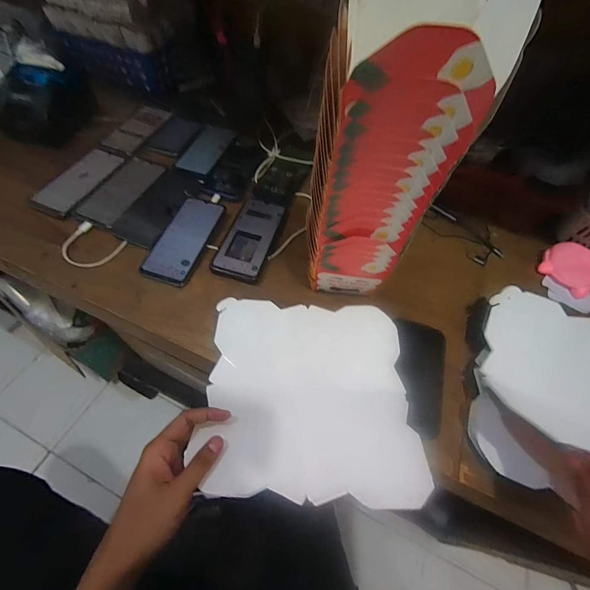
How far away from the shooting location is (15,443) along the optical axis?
107.6cm

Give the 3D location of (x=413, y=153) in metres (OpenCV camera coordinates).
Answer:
(0.096, -0.114, 0.249)

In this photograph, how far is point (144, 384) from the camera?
1085mm

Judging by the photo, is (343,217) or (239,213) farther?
(239,213)

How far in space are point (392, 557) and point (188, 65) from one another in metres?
1.438

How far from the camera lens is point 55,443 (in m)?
1.024

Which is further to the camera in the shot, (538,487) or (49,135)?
(49,135)

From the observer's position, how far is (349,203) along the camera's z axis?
1.033 feet

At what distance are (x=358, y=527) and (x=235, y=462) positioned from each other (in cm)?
81.3

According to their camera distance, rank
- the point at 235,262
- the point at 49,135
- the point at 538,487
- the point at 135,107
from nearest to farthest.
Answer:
the point at 538,487 < the point at 235,262 < the point at 49,135 < the point at 135,107

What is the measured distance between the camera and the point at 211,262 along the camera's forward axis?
1.561 ft

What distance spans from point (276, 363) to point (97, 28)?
776mm

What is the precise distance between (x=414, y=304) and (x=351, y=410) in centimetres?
20.1

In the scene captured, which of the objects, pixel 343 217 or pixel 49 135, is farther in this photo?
pixel 49 135

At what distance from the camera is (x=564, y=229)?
539 mm

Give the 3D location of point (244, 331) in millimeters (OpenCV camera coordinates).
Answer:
(-70, 51, 431)

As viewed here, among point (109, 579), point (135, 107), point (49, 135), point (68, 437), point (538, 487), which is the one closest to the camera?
point (109, 579)

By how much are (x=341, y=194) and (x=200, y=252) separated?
0.265 m

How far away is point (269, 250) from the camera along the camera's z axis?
0.500 metres

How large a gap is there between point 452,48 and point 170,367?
0.923 m

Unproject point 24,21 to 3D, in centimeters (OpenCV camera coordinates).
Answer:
(-61.2, -62.0, 69.9)

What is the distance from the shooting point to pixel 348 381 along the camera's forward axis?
41.4 cm

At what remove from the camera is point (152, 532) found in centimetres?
25.9
